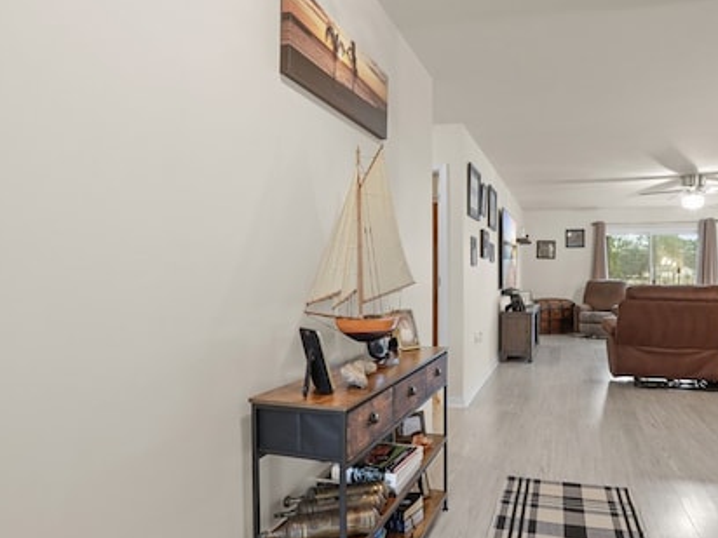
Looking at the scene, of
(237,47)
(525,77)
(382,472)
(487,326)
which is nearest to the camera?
(237,47)

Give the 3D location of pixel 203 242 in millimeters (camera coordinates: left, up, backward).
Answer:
(375, 62, -1321)

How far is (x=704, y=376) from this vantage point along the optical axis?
4.58 m

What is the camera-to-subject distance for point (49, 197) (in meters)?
0.95

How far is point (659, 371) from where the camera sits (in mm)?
4772

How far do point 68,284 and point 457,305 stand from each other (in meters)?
3.67

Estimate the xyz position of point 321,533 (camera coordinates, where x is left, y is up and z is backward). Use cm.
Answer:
(10, -75, -147)

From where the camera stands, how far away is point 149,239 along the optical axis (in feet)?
3.81

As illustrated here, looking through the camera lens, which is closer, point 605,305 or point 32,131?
point 32,131

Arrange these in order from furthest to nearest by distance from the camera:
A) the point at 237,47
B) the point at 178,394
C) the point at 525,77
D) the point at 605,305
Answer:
1. the point at 605,305
2. the point at 525,77
3. the point at 237,47
4. the point at 178,394

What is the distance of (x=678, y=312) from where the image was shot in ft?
15.2

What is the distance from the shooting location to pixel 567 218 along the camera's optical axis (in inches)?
390

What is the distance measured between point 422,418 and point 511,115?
2689mm

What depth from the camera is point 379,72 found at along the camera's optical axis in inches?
94.5

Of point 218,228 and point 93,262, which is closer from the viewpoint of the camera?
point 93,262

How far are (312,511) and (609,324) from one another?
4550 millimetres

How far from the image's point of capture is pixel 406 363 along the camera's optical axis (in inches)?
78.2

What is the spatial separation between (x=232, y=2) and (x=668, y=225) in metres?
9.95

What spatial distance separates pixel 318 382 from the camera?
1471 millimetres

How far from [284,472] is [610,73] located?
10.1 ft

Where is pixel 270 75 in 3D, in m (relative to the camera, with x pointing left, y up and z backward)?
(0.26, 0.58, -1.62)

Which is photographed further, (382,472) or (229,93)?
(382,472)

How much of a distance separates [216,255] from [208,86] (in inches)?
16.5
